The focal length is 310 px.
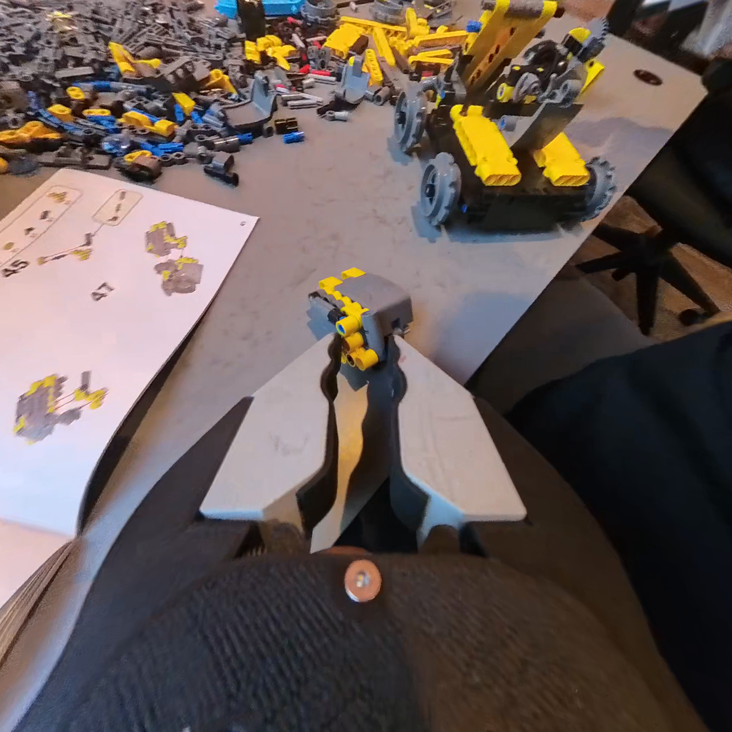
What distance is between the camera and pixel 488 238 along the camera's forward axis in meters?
0.214

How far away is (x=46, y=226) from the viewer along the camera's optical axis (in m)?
0.172

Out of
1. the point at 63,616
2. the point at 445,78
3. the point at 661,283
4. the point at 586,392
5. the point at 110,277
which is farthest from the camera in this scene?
the point at 661,283

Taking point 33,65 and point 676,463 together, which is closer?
point 676,463

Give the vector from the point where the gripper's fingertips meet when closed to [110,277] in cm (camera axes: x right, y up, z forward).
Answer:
(-13.5, 3.2, 1.0)

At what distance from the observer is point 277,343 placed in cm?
16.1

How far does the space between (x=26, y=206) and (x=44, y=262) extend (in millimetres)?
48

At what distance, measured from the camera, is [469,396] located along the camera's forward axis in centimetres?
9.5

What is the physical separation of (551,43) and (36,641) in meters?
0.517

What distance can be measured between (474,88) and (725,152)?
0.795 meters

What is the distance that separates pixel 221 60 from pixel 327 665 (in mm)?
382

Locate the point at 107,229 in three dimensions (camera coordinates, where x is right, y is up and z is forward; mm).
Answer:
(-149, 79, 177)

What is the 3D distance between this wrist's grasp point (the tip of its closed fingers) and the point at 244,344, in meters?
0.063

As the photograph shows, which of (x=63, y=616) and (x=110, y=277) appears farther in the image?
(x=110, y=277)

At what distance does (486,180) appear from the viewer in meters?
0.184

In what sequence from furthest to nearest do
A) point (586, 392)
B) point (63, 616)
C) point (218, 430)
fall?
point (586, 392) > point (63, 616) > point (218, 430)

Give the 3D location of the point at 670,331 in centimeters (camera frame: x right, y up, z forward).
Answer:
(107.9, 12.4, 109.0)

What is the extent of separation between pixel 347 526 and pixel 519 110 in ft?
0.888

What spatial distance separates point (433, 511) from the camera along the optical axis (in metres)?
0.067

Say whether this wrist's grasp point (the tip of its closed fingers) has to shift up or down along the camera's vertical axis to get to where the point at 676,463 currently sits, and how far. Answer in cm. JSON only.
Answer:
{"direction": "down", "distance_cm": 5.8}

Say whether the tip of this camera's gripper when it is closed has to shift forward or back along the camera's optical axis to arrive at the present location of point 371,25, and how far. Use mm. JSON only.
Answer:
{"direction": "forward", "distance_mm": 165}

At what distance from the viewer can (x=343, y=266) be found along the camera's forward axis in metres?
0.189

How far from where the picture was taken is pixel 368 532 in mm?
133

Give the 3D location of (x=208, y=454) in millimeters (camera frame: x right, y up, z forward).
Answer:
(-39, -22, 76)

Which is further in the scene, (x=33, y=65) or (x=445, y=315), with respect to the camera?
(x=33, y=65)

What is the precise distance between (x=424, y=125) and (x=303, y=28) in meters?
0.202

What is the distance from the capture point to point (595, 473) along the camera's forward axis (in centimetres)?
15.5
